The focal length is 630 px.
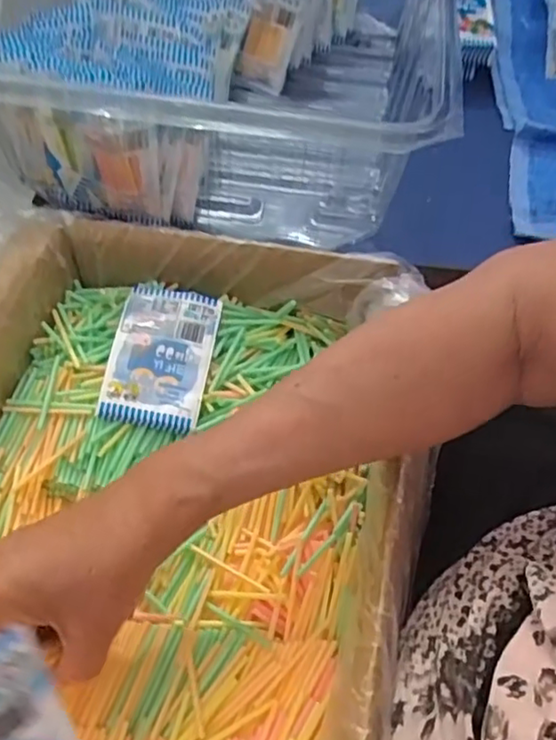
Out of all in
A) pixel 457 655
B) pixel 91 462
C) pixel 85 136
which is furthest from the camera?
pixel 85 136

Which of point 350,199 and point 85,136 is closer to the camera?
point 85,136

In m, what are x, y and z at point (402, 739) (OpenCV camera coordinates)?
(0.058, 0.172, 0.288)

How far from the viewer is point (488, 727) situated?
0.254 metres

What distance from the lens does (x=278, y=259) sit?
18.24 inches

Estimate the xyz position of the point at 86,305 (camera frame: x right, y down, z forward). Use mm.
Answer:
(-147, -49, 485)

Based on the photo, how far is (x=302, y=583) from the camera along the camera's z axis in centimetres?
39.2

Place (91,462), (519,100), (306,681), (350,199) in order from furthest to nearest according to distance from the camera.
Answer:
1. (519,100)
2. (350,199)
3. (91,462)
4. (306,681)

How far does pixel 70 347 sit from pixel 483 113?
18.11 inches

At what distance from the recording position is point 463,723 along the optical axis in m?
0.270

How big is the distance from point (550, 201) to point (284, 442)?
0.379 m

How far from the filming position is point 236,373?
464mm

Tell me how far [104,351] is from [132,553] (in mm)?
195

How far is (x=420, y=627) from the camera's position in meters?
0.331

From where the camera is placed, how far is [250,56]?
636 millimetres

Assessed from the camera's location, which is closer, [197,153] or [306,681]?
[306,681]

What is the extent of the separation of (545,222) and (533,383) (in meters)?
0.282

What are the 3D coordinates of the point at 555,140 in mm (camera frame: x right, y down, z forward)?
(254, -209, 599)

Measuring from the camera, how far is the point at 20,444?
0.431 m

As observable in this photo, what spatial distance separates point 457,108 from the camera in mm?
412

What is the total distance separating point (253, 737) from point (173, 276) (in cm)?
32.2

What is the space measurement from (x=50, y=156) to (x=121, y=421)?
8.25 inches

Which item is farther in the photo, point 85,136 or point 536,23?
point 536,23
